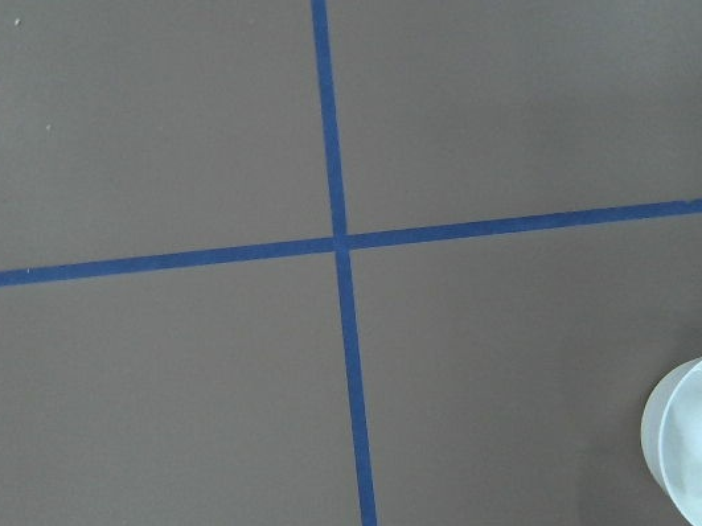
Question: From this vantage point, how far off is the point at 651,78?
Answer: Its depth is about 42.0 centimeters.

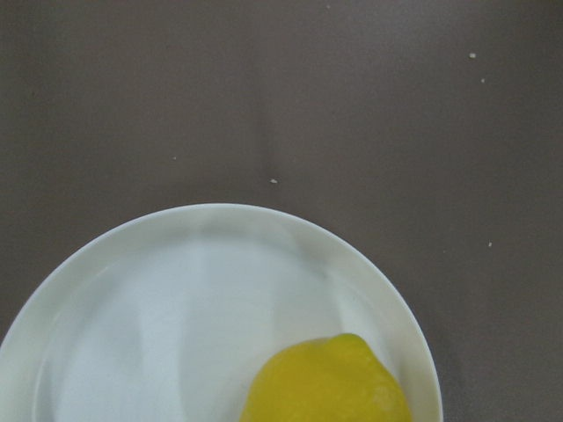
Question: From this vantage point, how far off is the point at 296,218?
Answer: Its depth is about 17.1 centimeters.

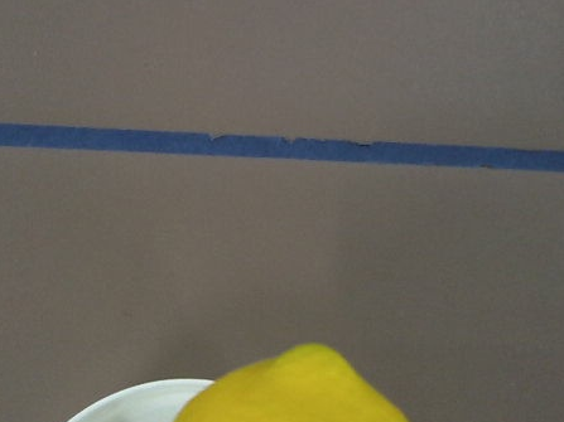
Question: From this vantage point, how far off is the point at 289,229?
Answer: Its depth is about 24.5 centimeters.

